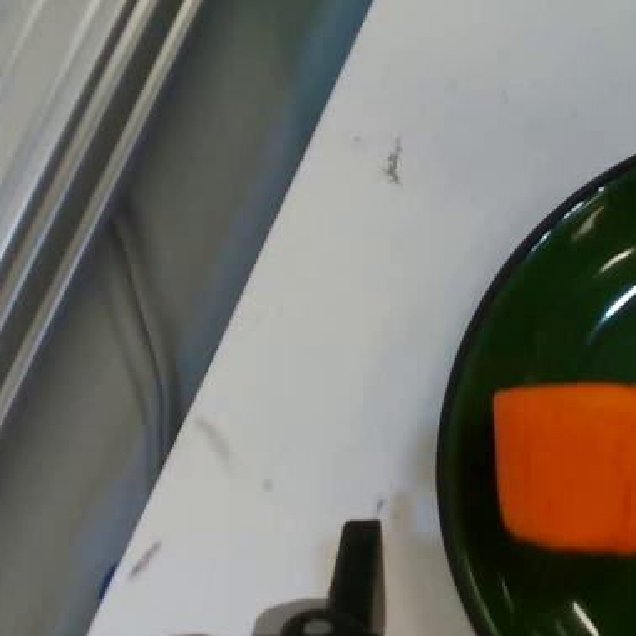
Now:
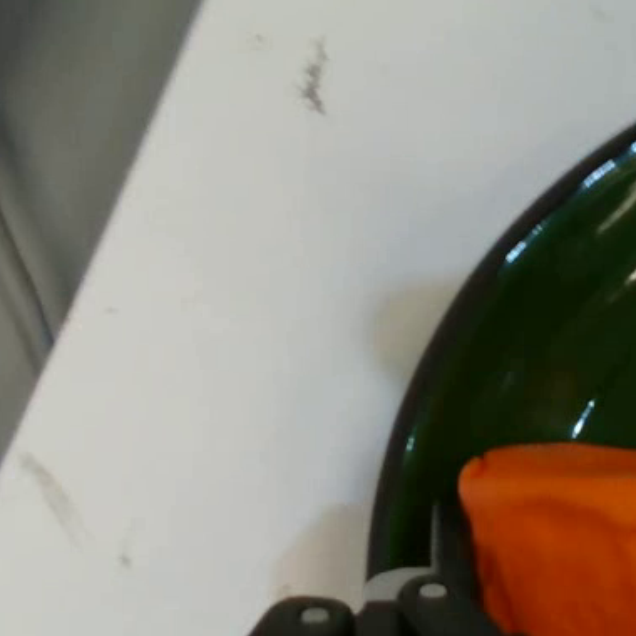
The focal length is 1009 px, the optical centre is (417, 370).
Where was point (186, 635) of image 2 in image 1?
[311, 530]
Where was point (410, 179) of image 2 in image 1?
[457, 224]
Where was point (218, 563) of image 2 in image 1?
[332, 481]
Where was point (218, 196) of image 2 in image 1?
[330, 241]
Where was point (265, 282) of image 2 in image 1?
[361, 294]
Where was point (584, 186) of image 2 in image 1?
[565, 217]
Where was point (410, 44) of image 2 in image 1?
[455, 139]
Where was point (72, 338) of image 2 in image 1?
[232, 339]
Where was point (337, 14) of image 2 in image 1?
[407, 122]
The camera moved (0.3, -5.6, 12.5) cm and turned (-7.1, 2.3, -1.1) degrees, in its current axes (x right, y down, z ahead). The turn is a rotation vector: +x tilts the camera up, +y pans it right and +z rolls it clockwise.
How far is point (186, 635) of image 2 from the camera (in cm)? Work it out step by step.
In image 1: (311, 530)
Lens distortion: small
With the camera's turn undone = (311, 530) rotated by (7.1, -2.3, 1.1) degrees = (269, 402)
Shift in y = 402 − 635 = -233 px
Pixels from centre = 402 − 370 = 32 px
Depth = (focal length × move down − pixels from centre × move ahead) / shift = (1009 × (-5.6) − 32 × 12.5) / (-233) = (-5650.4 − 400) / (-233) = -6050.4 / (-233) = 26.0 cm
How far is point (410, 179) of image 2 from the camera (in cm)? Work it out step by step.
In image 1: (457, 224)
Lens distortion: small
With the camera's turn undone = (457, 224) rotated by (7.1, -2.3, 1.1) degrees = (421, 94)
Shift in y = 94 − 179 = -85 px
Pixels from centre = 94 − 370 = -276 px
Depth = (focal length × move down − pixels from centre × move ahead) / shift = (1009 × (-5.6) − (-276) × 12.5) / (-85) = (-5650.4 − (-3450)) / (-85) = -2200.4 / (-85) = 25.9 cm
